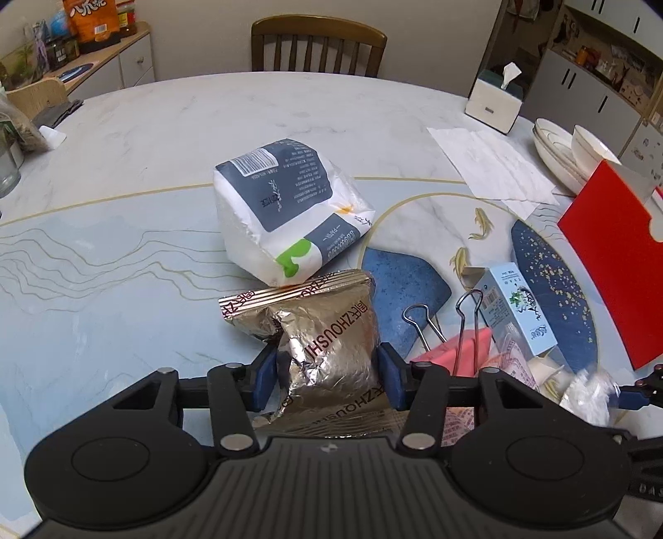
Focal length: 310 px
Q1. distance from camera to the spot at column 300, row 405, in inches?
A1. Approximately 5 inches.

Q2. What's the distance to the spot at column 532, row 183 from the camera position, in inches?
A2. I'd say 13 inches.

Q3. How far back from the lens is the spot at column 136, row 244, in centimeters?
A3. Roughly 21 centimeters from the viewpoint.

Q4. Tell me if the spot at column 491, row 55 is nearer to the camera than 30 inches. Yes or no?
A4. No.

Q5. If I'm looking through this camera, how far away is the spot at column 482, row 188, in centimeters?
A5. Approximately 31 centimeters.

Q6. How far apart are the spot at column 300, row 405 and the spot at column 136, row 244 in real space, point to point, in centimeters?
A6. I'd say 18 centimeters.

